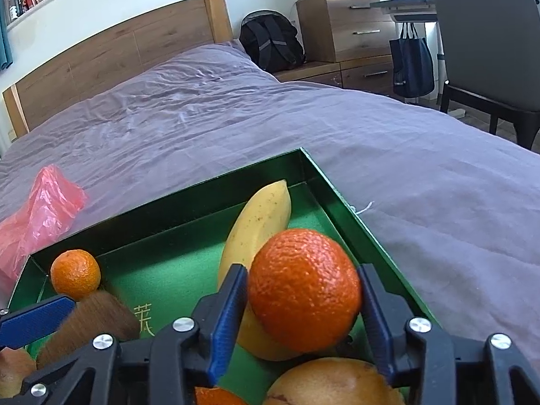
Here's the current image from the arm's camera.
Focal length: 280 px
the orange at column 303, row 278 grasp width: 4 cm.
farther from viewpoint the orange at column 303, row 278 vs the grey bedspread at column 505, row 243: The grey bedspread.
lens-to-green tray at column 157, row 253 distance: 20 cm.
